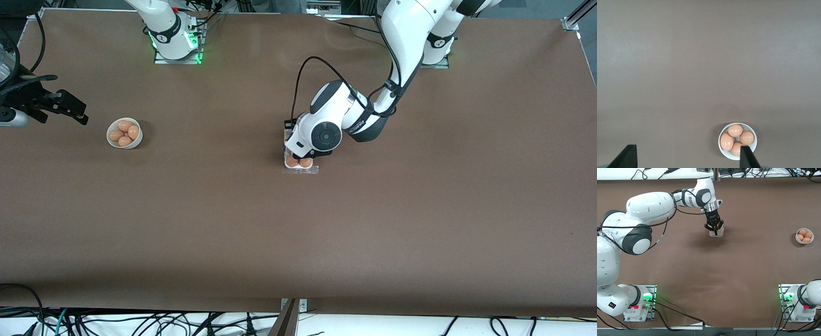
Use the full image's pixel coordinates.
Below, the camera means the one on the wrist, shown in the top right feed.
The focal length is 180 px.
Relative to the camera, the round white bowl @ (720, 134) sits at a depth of 551 mm.
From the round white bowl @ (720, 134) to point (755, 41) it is 316 mm.
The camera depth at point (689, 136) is 579 mm.
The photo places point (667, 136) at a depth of 575 mm.
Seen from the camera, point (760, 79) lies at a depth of 575 mm.
